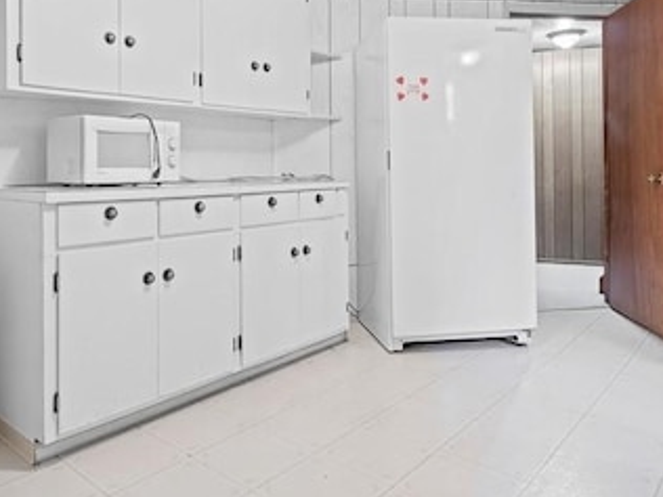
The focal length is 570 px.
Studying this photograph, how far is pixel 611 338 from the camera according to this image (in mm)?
3707

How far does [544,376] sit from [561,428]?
61cm

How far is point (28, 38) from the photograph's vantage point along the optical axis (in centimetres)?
215

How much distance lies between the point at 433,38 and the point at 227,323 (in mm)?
1935

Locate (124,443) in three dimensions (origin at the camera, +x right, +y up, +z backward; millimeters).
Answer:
(-803, -736, -2250)

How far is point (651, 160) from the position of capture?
3615 mm

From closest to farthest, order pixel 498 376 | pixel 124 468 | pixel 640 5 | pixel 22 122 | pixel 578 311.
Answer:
pixel 124 468, pixel 22 122, pixel 498 376, pixel 640 5, pixel 578 311

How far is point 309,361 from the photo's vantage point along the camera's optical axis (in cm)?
320

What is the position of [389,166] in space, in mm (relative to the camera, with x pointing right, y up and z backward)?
(321, 485, -3269)

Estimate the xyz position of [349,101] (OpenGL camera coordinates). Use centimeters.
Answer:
(12, 106, -400)

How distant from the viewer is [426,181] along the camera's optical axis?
329 cm

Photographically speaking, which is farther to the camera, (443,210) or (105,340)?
(443,210)

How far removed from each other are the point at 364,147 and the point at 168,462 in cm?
225

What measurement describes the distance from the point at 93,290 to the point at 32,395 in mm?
415

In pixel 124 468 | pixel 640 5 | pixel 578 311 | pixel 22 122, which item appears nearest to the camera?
pixel 124 468

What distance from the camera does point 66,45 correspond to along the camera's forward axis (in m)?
2.27

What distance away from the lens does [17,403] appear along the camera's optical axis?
2136 millimetres

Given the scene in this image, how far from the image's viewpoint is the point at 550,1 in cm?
427

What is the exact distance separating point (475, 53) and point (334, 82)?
1099 millimetres

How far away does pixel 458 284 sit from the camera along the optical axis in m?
3.40

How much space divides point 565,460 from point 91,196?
6.39ft

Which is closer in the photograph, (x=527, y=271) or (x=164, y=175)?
(x=164, y=175)
